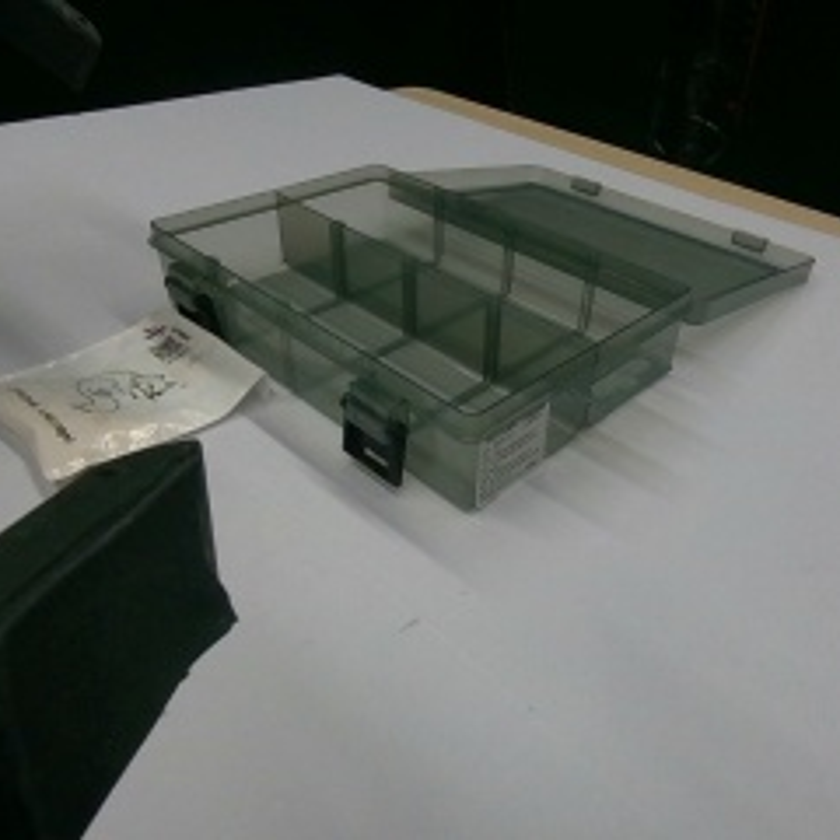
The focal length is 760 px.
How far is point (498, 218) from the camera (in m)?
0.365
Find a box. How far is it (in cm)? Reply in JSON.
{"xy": [460, 302], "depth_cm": 30.6}
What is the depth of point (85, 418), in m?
0.272
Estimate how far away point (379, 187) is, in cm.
40.1
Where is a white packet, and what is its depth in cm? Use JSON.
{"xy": [141, 390], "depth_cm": 29.2}
